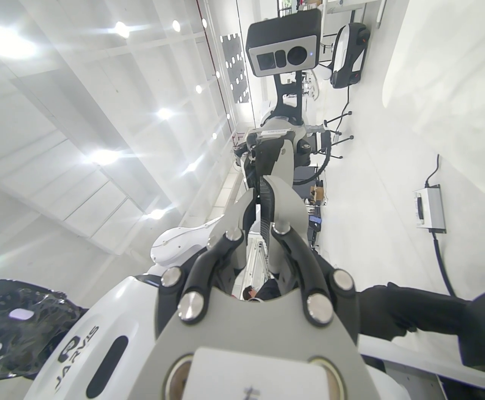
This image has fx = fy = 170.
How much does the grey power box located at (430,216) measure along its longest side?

24cm

